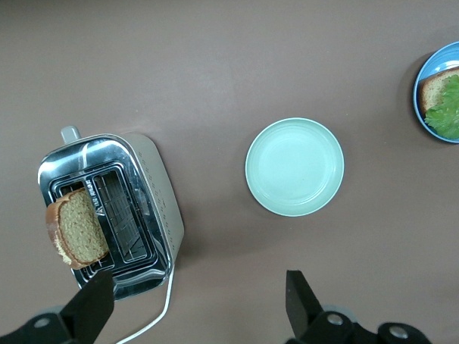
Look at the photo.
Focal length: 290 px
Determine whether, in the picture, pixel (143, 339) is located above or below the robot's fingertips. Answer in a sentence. In the picture, pixel (143, 339) is below the robot's fingertips.
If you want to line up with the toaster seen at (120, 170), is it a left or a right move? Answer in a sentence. From the hand's current position, the toaster seen at (120, 170) is to the left.
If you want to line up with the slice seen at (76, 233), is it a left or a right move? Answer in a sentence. From the hand's current position, the slice seen at (76, 233) is to the left.
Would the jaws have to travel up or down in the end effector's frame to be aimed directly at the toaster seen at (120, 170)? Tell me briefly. Go up.
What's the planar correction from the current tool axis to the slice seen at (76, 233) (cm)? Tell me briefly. The gripper should go 18.9 cm left and 5.4 cm down.
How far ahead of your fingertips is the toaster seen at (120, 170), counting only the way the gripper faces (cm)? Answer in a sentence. Along the tool axis, the toaster seen at (120, 170) sits beyond the tool tip by 26.3 cm.
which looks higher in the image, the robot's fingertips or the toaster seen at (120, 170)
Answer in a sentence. The toaster seen at (120, 170) is higher in the image.
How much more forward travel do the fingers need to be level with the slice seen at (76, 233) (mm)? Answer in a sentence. Depth-wise, along the approach, the slice seen at (76, 233) lies in front of the fingers by 237 mm.
